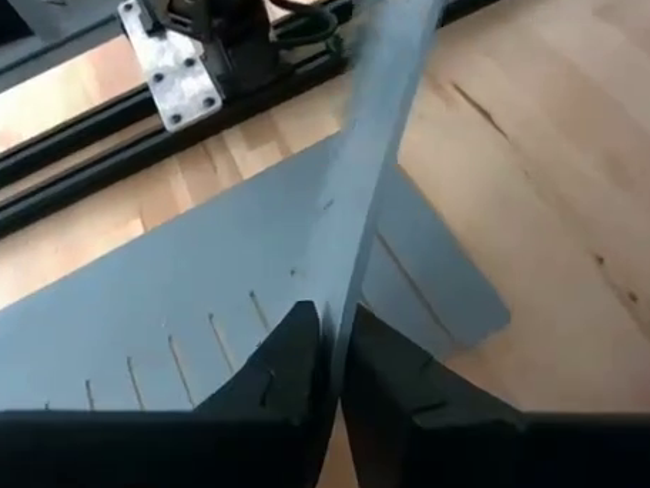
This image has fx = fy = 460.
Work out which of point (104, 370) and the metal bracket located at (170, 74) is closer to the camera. point (104, 370)
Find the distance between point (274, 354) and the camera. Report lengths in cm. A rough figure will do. 8 centimeters
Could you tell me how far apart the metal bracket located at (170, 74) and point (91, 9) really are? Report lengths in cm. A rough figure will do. 175 centimeters
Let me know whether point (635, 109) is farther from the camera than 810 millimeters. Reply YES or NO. NO
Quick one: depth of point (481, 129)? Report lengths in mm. 351 millimeters
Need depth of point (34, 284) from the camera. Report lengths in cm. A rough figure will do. 35 centimeters
